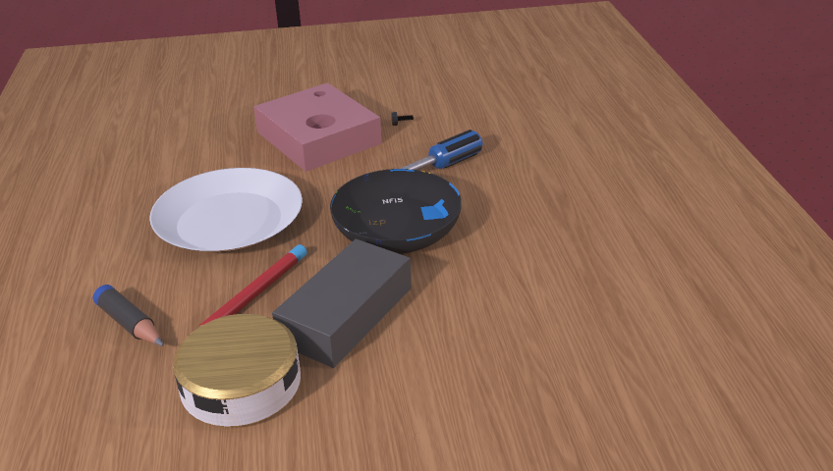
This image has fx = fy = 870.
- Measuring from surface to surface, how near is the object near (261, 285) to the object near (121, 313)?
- 1.5 centimeters.
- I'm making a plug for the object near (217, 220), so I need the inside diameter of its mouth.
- 13.3 centimeters.
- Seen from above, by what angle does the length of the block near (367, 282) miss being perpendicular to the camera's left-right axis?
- 33°.
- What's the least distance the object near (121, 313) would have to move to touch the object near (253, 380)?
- 3.0 centimeters.
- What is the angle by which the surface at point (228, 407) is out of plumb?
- 0°.
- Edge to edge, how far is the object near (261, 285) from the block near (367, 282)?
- 4.7 centimeters.
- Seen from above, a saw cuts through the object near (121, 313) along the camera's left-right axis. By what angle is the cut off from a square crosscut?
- 44°.
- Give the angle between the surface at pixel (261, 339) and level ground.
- 0°.
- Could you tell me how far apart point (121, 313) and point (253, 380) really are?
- 15.2 centimeters.
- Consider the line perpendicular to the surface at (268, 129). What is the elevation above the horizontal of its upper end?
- 0°.
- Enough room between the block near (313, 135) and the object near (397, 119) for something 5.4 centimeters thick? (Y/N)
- N.
